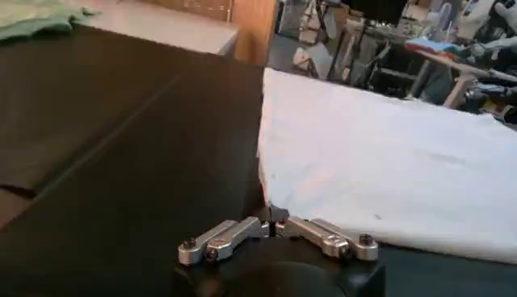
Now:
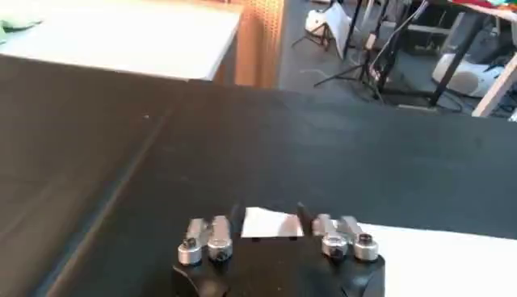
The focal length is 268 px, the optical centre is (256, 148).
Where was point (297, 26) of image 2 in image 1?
[287, 61]
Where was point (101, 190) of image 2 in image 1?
[165, 80]
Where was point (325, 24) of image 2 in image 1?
[309, 59]
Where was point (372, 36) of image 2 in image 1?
[347, 69]
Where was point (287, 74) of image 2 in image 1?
hidden
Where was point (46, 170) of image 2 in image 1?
[133, 70]
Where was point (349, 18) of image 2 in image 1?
[330, 57]
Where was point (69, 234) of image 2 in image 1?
[153, 89]
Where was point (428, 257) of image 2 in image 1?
[328, 122]
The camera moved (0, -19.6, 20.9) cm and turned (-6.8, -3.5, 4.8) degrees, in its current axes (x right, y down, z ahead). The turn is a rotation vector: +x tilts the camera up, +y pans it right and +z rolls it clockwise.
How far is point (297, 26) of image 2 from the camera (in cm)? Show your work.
In image 1: (287, 61)
Lens distortion: small
Corrected for the turn = (287, 61) rotated by (6.8, 3.5, -4.8) degrees = (296, 20)
Disparity in y = 20 - 26 = -6 px, too small to triangulate
Estimated depth ≈ 386.8 cm
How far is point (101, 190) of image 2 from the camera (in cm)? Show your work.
In image 1: (165, 80)
Lens distortion: small
Corrected for the turn = (165, 80) rotated by (6.8, 3.5, -4.8) degrees = (173, 54)
Disparity in y = 54 - 190 = -136 px
Pixels from centre = 54 - 148 = -94 px
Depth = (focal length · move down - pixels from centre · move ahead) / disparity = (268 · (-19.6) - (-94) · 20.9) / (-136) = (-5252.8 - (-1964.6)) / (-136) = -3288.2 / (-136) = 24.2 cm
